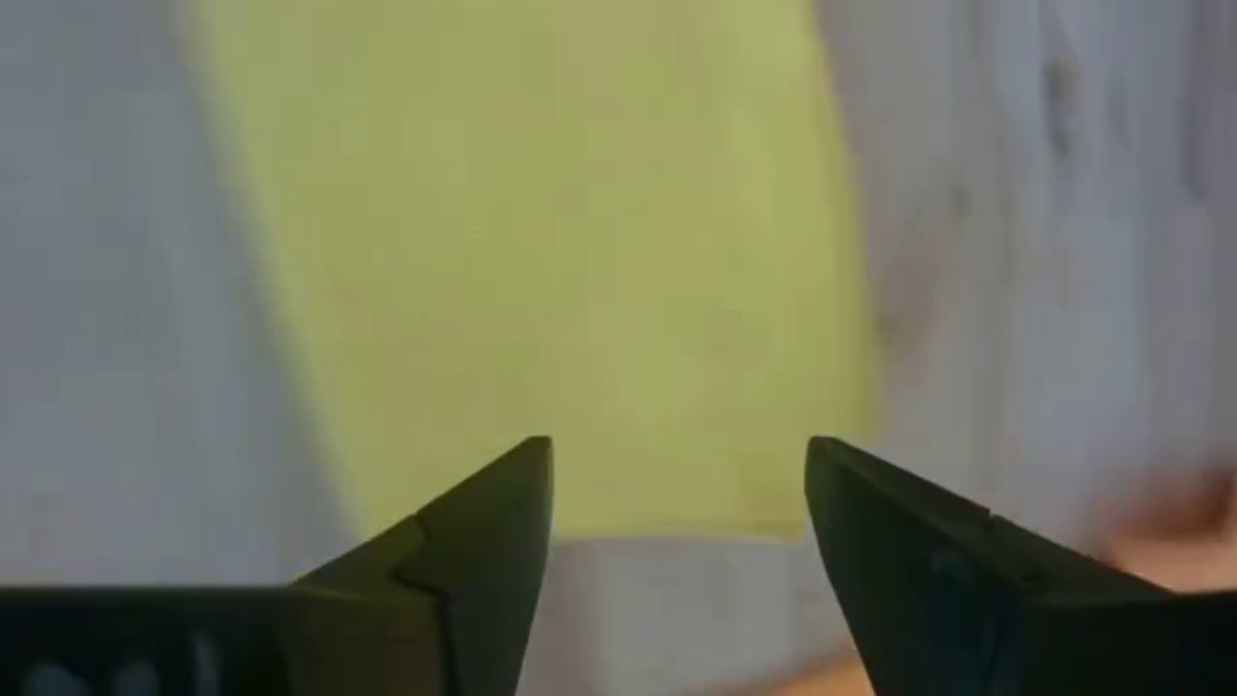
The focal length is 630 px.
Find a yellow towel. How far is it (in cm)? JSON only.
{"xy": [544, 174], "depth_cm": 20.3}
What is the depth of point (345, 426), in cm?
21.0
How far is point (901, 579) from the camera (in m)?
0.076
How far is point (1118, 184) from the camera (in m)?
0.212
